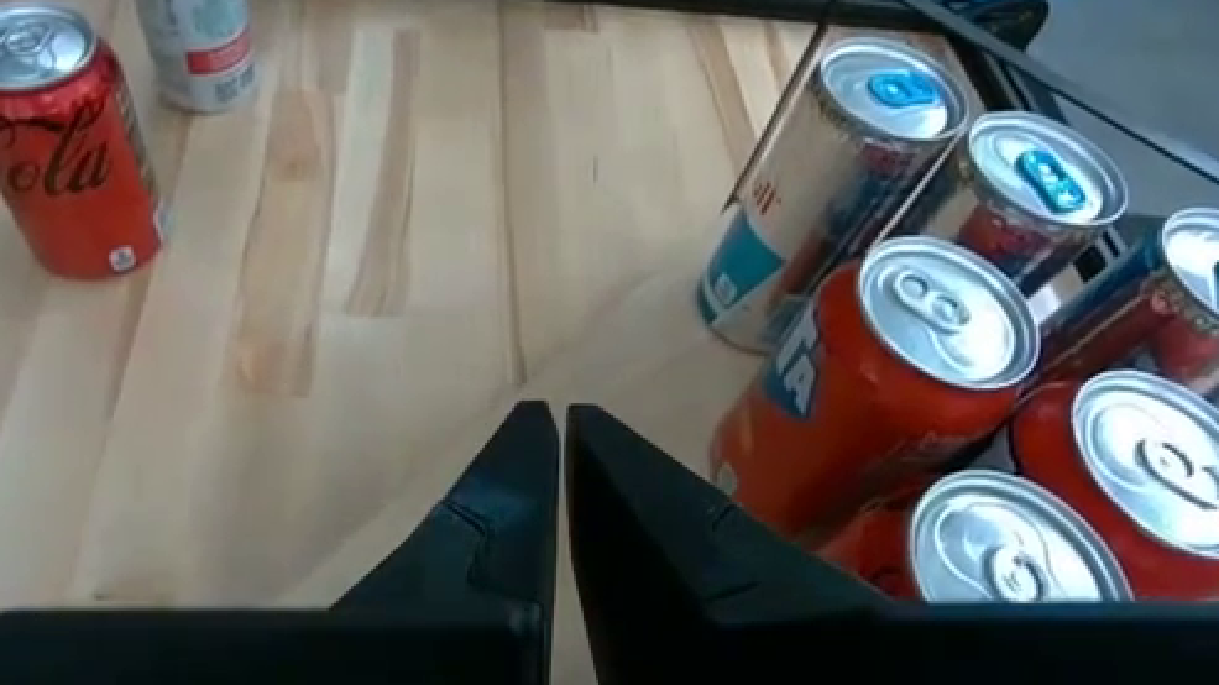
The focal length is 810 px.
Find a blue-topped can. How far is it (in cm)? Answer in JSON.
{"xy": [864, 129], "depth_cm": 26.5}
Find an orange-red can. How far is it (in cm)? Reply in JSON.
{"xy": [1123, 441], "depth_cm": 21.6}
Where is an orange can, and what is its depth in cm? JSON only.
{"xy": [975, 537], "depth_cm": 19.3}
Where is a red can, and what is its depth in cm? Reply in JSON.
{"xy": [40, 95], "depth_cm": 31.1}
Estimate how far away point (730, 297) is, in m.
0.350
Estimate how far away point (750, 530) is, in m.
0.070
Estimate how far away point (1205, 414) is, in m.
0.225
